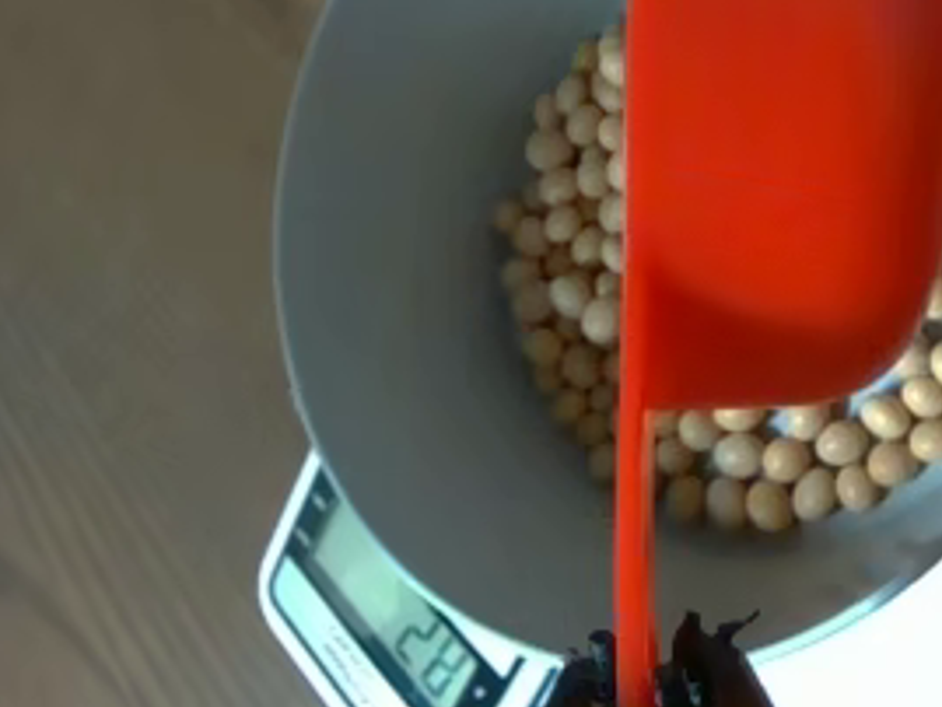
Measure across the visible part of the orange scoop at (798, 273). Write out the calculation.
Actual size ≈ 2.9 cm
Endpoints: (624, 268), (932, 277)
Size in pixels = √((932 − 624)² + (277 − 268)²) = 308 px
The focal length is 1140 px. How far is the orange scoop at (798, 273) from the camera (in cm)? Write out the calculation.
Distance = focal length × actual size ÷ size in pixels = 1140 × 2.9 ÷ 308 = 10.7 cm
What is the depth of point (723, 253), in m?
0.100
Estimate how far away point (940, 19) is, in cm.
10.3
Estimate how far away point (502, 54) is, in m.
0.186
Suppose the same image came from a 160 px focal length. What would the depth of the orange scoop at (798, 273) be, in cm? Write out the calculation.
Distance = focal length × actual size ÷ size in pixels = 160 × 2.9 ÷ 308 = 1.5 cm
